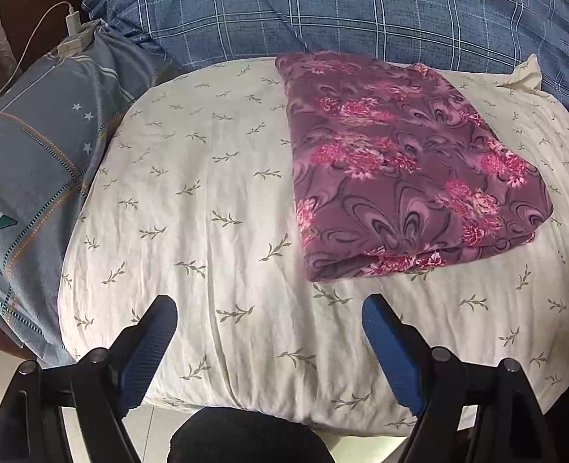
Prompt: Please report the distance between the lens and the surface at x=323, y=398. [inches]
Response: Approx. 6.1 in

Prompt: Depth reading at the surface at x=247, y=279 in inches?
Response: Approx. 7.4 in

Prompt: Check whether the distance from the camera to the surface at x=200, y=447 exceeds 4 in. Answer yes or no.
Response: Yes

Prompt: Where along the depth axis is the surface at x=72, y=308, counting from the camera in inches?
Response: Approx. 7.3 in

